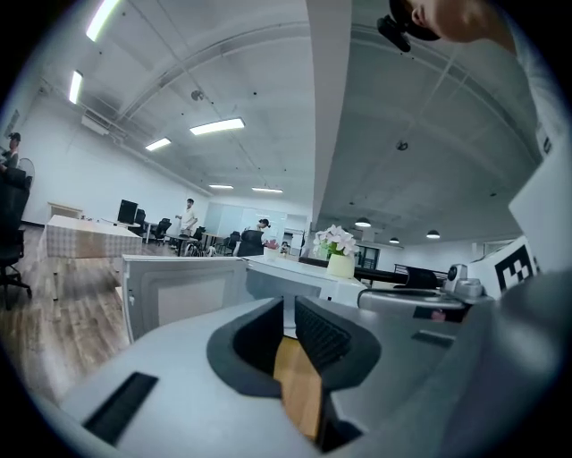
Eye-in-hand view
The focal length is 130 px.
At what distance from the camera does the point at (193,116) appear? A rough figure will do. 1.9 m.
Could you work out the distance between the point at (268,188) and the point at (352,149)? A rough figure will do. 3.0 m.
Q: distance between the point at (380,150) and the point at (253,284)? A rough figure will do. 2.7 m.
